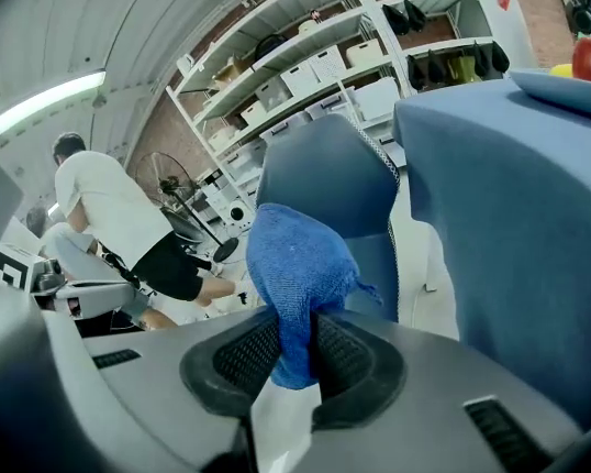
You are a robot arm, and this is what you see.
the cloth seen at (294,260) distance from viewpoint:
10.3 cm
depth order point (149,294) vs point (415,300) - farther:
point (149,294)
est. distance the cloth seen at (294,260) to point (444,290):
87.6 cm
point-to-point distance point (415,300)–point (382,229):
48.0 cm
